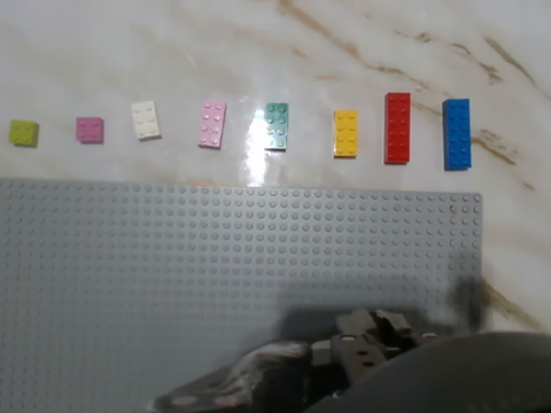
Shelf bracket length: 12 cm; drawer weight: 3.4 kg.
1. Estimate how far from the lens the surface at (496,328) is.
362 mm
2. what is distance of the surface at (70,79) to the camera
369 mm
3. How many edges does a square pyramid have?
A square pyramid has eight edges.
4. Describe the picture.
A row of colourful toy bricks lies on a marble-patterned surface above a grey studded baseplate, with part of a gripper at the bottom.
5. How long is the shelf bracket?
The shelf bracket is 12 cm long.
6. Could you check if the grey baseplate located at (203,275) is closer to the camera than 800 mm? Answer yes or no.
yes
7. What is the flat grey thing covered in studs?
A toy brick baseplate.
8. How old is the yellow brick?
I can't tell the yellow brick's age from a photo.
